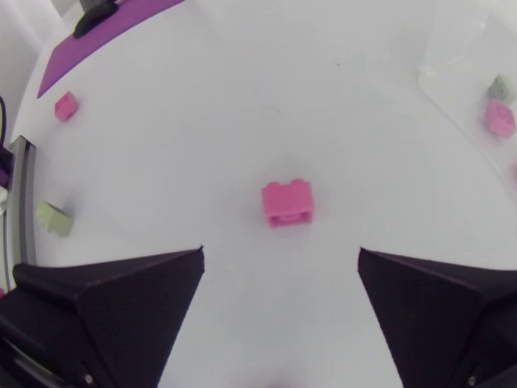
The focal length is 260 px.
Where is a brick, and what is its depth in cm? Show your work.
Location: (288, 202)
Opposite edges: (262, 206), (312, 199)
Span in the image = sqrt((312 - 262)^2 + (206 - 199)^2) = 50 px
True span: about 3.1 cm
Depth = focal length * true span / span in the image = 260 * 3.1 / 50 = 16.1 cm
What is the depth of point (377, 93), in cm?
22.7
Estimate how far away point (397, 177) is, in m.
0.19
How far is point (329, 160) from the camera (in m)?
0.20
